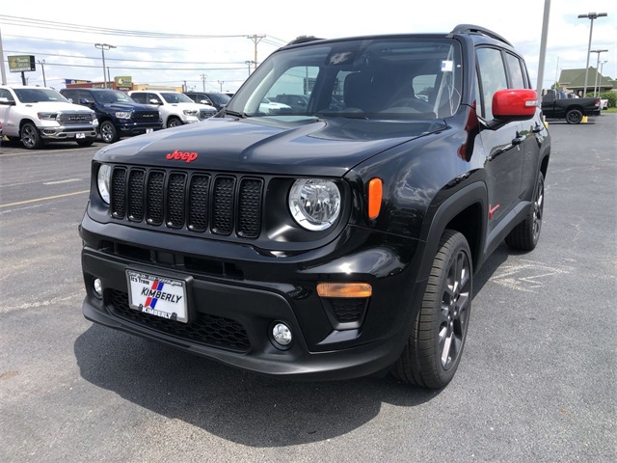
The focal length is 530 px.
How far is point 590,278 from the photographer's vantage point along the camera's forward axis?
4.56 meters

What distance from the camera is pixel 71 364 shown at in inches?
123

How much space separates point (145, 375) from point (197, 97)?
2249 cm

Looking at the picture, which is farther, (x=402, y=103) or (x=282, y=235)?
(x=402, y=103)

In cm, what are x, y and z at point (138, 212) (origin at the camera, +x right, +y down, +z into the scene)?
(-86, -9, 267)

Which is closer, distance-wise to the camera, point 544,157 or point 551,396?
point 551,396

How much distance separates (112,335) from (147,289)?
1.22 metres

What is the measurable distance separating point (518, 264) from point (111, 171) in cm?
376

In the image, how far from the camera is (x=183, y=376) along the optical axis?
2.98 metres

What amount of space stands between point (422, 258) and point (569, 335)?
174cm

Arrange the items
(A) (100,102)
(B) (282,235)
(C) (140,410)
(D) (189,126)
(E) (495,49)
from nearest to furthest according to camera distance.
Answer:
(B) (282,235)
(C) (140,410)
(D) (189,126)
(E) (495,49)
(A) (100,102)

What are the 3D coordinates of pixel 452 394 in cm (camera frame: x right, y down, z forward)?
(76, 85, 279)

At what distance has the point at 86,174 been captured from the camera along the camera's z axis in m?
10.9

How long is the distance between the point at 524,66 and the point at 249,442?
178 inches

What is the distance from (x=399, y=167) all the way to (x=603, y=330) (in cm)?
218

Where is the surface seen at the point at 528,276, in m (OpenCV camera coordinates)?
(1.92, 0.39, 4.64)

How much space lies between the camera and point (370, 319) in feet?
7.29

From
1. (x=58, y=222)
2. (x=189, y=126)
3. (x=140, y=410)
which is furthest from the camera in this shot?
(x=58, y=222)

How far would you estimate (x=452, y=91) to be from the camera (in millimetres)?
3223

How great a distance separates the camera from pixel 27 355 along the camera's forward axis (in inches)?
127

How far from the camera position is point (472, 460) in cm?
226

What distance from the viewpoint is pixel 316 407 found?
8.83 ft

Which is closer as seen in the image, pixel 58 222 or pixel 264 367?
pixel 264 367
